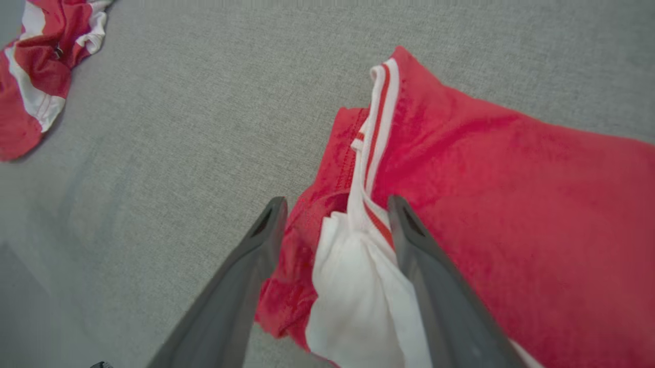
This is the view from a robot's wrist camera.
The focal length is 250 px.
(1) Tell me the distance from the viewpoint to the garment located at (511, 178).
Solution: 11cm
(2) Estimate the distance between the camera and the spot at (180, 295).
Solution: 17cm
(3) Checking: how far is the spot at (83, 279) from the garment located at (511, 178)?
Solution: 31cm
